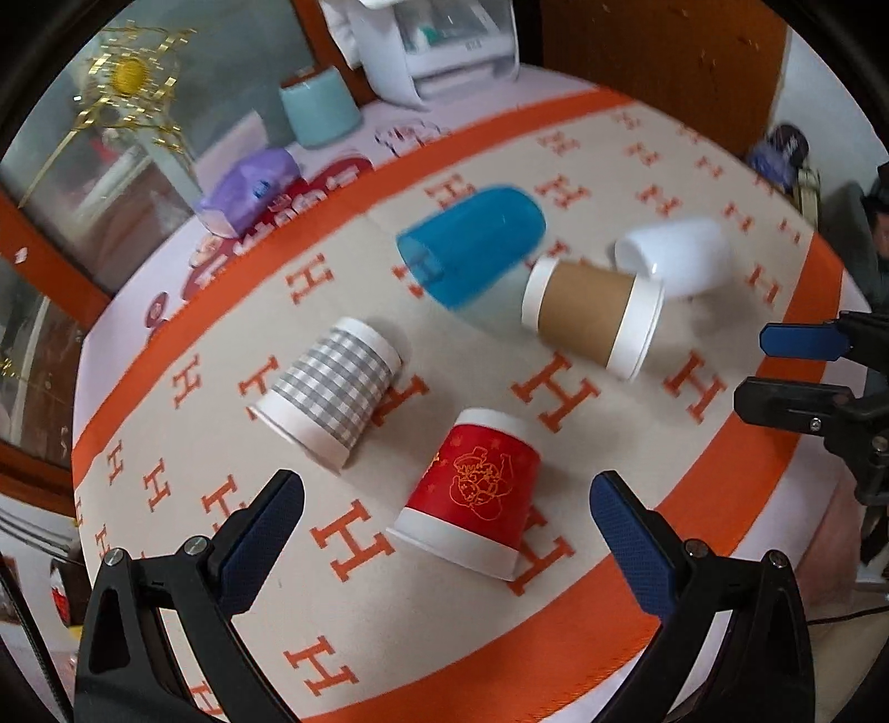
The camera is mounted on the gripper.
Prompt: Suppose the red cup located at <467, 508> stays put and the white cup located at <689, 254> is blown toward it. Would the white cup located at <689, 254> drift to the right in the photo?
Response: No

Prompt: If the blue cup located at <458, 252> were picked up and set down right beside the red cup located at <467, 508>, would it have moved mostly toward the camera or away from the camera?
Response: Toward the camera

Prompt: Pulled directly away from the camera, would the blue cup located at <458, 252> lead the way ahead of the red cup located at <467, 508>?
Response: Yes

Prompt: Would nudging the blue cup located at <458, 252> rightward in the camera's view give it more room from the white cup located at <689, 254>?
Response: No

